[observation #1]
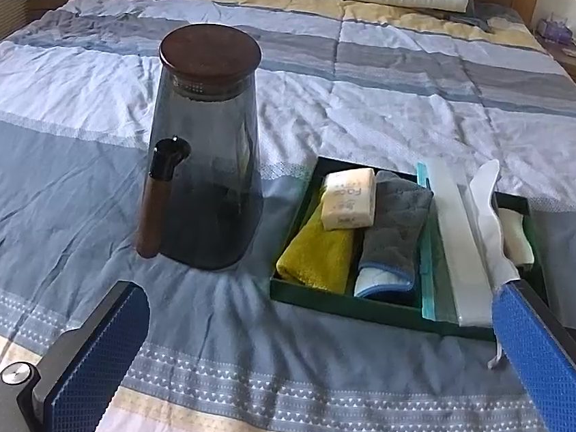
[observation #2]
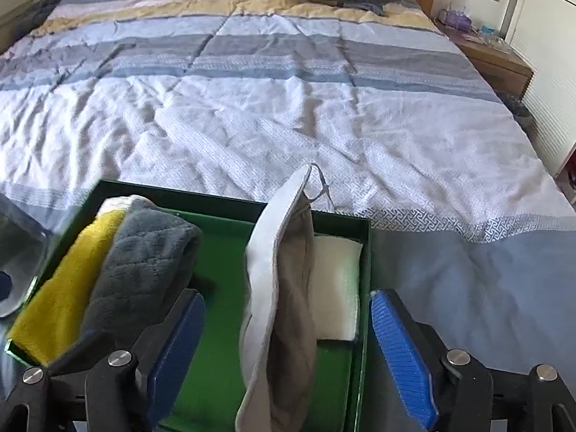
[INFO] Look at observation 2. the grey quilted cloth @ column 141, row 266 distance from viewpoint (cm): 23
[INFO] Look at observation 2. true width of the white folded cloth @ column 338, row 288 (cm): 4
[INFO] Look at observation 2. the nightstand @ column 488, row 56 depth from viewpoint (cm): 110
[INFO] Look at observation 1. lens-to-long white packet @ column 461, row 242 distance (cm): 44
